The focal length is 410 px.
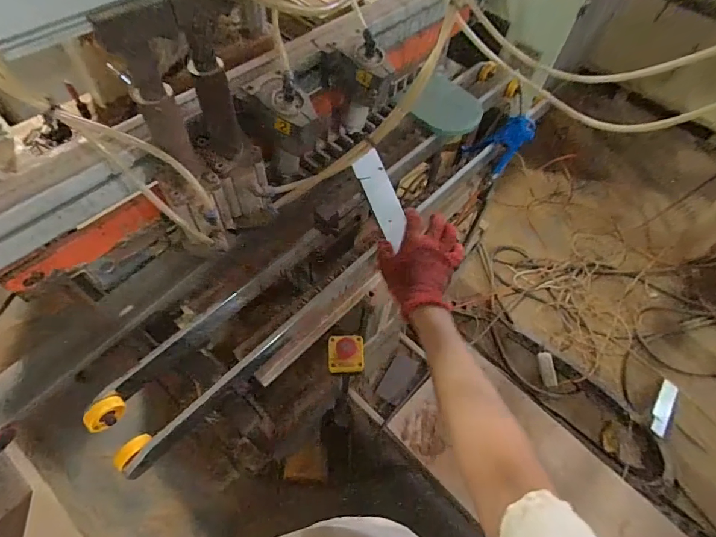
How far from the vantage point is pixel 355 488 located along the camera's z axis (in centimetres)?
123.9

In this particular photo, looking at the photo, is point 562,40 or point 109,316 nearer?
point 109,316

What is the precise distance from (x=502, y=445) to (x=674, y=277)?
1.780 meters

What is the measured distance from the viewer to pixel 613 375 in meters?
1.530

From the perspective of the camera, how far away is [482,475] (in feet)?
1.374

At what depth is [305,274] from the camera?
0.725 metres

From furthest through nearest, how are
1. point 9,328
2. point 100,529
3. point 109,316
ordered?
point 9,328, point 100,529, point 109,316

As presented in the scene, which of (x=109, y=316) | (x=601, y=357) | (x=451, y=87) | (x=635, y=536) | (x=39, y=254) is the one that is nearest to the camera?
(x=39, y=254)

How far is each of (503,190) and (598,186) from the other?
43.9 cm

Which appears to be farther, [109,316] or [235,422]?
[235,422]

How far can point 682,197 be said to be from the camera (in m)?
1.686

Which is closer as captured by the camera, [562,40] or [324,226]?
[324,226]

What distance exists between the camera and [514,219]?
1.967 meters

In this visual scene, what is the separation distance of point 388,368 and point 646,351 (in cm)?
109.6

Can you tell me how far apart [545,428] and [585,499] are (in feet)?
0.651

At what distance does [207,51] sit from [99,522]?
4.769ft

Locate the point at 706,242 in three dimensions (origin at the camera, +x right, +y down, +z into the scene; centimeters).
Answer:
(137.2, -10.3, 161.0)

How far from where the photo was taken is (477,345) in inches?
65.19

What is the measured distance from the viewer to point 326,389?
1293 mm

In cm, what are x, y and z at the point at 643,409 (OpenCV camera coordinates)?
(101.3, 49.8, 145.0)

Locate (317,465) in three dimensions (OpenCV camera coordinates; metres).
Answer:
(-0.127, 0.617, 1.279)

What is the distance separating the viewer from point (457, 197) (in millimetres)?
936

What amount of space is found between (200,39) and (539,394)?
1568mm
